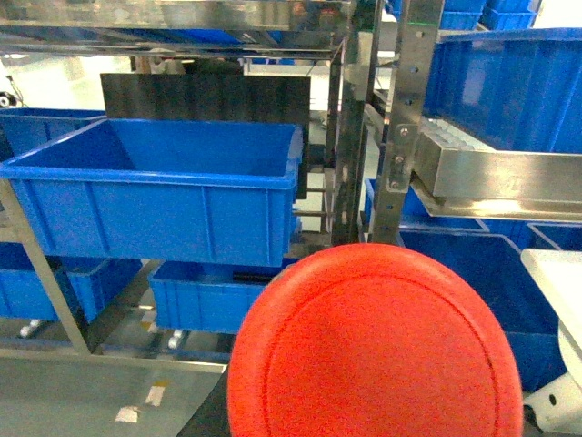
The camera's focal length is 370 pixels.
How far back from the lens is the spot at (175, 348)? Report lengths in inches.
38.2 inches
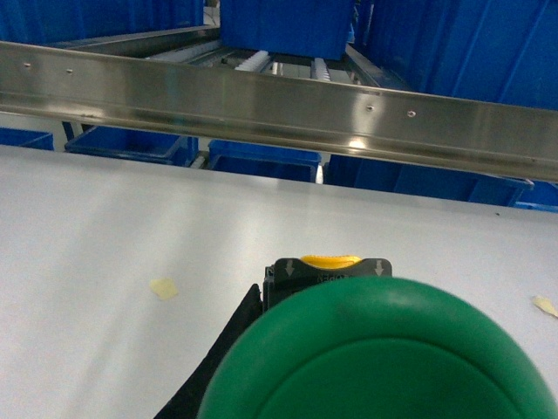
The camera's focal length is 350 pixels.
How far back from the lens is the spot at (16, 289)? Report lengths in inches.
14.9 inches
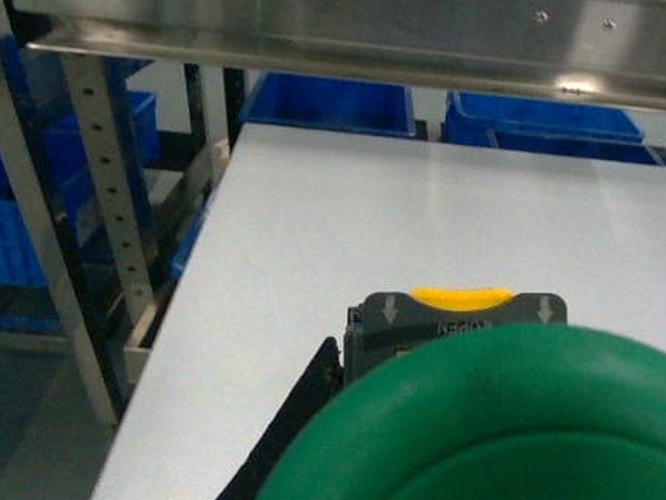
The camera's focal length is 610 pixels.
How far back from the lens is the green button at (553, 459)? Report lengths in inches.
2.4 inches
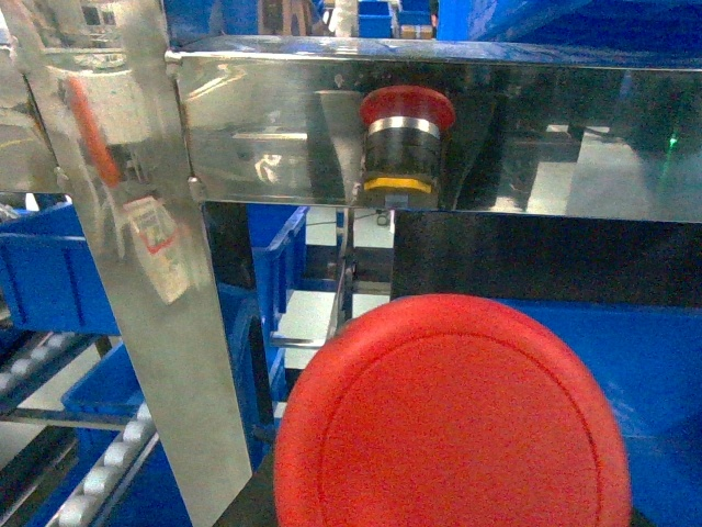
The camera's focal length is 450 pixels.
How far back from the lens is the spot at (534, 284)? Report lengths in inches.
17.6 inches
